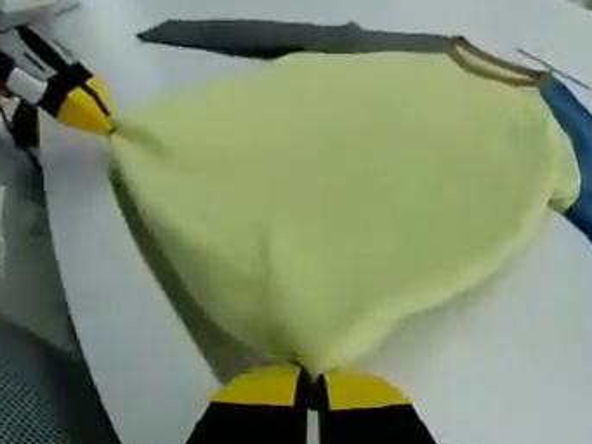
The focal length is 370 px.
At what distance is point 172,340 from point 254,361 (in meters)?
0.048

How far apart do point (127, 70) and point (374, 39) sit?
1.062 feet

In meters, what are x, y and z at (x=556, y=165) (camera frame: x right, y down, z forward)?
(0.202, -0.042, 0.232)

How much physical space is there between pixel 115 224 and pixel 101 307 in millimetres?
69

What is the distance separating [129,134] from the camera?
0.892ft

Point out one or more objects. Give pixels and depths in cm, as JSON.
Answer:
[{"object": "yellow-green shirt", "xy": [335, 196], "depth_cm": 22.6}, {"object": "white table", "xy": [578, 398], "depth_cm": 13.7}]

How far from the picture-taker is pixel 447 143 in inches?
10.19

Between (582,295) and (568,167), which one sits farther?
(568,167)

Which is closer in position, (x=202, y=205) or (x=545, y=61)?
(x=202, y=205)

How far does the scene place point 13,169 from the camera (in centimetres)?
29.8

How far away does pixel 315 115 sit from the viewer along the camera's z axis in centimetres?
29.2

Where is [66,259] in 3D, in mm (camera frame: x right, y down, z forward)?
(-165, 28, 228)

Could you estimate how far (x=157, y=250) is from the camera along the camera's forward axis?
0.749ft

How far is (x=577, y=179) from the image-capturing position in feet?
0.740

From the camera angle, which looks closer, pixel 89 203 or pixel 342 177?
pixel 342 177

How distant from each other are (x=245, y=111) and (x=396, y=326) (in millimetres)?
215

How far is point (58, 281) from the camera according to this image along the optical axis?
8.71 inches

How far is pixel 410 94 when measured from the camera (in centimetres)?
31.0
